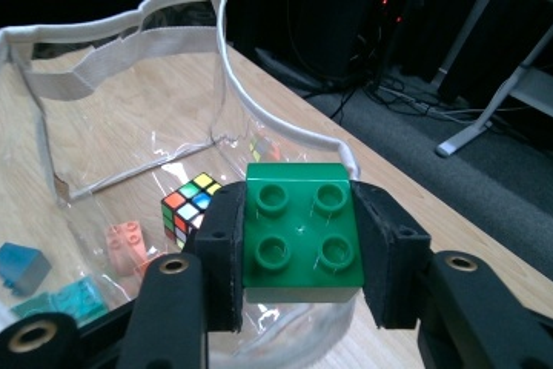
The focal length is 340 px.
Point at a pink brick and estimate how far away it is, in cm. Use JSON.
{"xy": [128, 246], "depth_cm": 31.3}
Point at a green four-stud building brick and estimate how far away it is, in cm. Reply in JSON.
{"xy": [303, 225], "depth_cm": 9.4}
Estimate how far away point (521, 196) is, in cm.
149.8
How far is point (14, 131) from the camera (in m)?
0.413
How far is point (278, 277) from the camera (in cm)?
8.7
